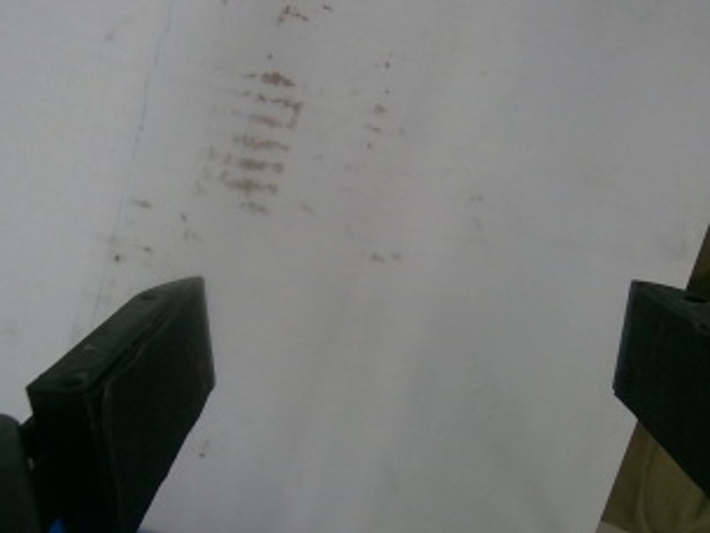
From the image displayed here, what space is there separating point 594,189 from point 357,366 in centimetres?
15.6

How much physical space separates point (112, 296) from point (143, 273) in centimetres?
2.1

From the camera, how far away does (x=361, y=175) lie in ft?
0.862

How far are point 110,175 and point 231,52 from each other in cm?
9.0

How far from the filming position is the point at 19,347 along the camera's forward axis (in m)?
0.273

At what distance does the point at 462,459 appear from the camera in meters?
0.273

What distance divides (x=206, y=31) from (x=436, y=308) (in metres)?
0.186

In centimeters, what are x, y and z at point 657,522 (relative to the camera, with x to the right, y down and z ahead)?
(23.2, 19.6, 37.8)

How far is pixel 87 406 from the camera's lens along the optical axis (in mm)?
62

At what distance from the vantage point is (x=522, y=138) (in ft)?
0.856

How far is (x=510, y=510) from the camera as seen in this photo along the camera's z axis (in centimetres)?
27.5

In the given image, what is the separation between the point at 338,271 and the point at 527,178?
0.360ft

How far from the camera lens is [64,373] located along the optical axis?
6.7 cm

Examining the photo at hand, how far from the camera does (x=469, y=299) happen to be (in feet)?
0.875

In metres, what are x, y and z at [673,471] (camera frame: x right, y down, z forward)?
(0.239, 0.154, 0.371)

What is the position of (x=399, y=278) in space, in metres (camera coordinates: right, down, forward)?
(0.023, 0.006, 0.266)

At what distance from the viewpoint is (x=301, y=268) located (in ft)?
0.875

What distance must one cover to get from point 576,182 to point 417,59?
0.104 meters
